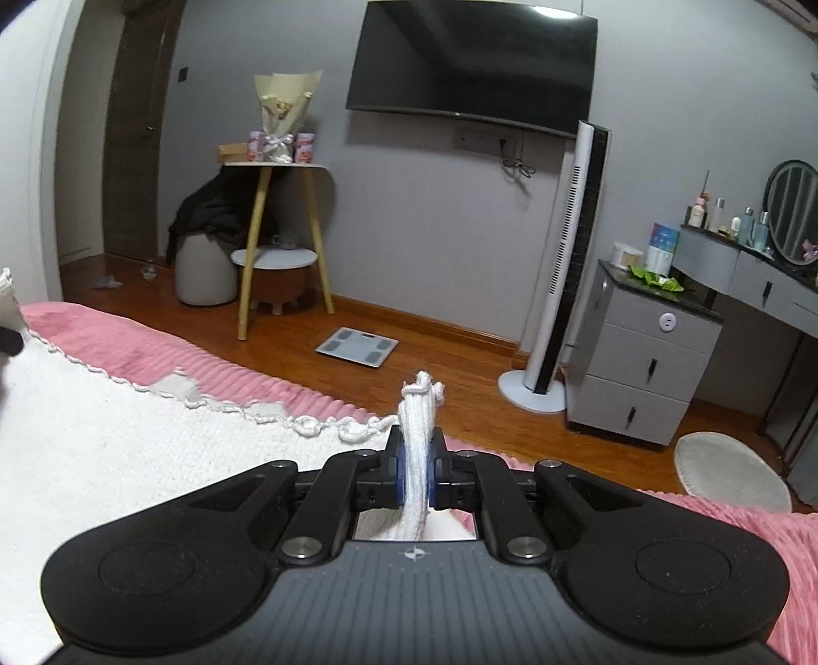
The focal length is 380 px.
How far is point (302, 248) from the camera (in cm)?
174.5
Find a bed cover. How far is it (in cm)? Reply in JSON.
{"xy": [128, 353], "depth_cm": 36.4}
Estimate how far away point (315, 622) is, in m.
0.040
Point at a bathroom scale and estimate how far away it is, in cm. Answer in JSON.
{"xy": [357, 347], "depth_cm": 154.8}
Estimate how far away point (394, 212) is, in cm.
162.3
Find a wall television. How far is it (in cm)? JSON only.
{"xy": [473, 67], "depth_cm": 117.8}
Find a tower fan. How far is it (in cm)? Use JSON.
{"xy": [568, 266], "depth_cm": 118.5}
